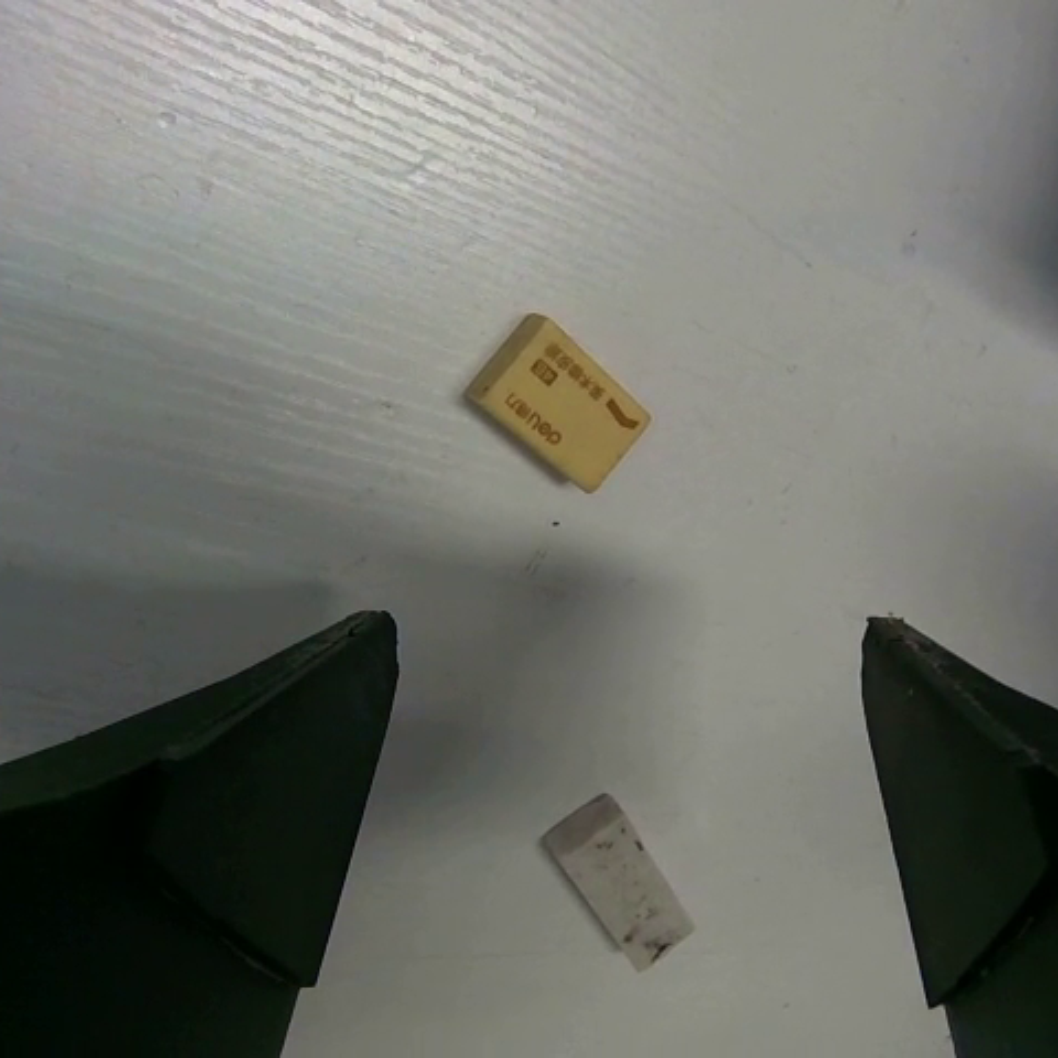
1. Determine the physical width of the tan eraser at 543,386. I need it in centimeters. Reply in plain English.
That'd be about 2.2 centimetres.
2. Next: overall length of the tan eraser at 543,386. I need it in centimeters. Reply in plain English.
3.4 centimetres, roughly.
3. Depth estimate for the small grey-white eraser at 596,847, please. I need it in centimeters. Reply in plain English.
The depth is 22.2 centimetres.
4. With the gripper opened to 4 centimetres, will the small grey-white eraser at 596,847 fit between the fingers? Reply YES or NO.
YES
